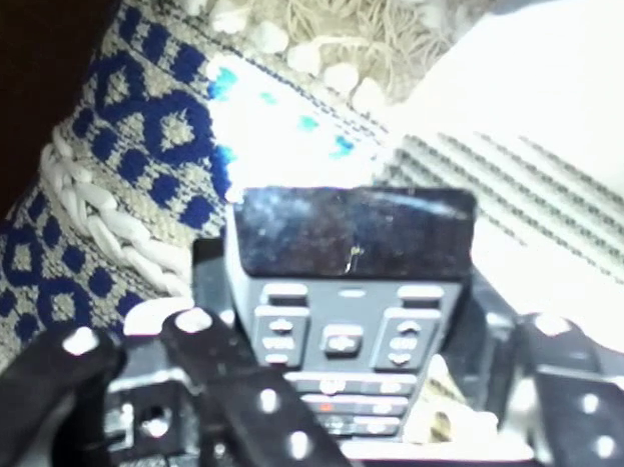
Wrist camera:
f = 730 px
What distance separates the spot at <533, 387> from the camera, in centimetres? Maybe 10.9cm.
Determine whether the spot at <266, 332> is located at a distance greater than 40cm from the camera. no
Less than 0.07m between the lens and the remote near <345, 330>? no
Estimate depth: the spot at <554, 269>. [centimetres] 26.1cm.
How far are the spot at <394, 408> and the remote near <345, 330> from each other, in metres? Estimated: 0.031m.
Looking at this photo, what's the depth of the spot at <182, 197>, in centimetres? About 38.4cm from the camera.
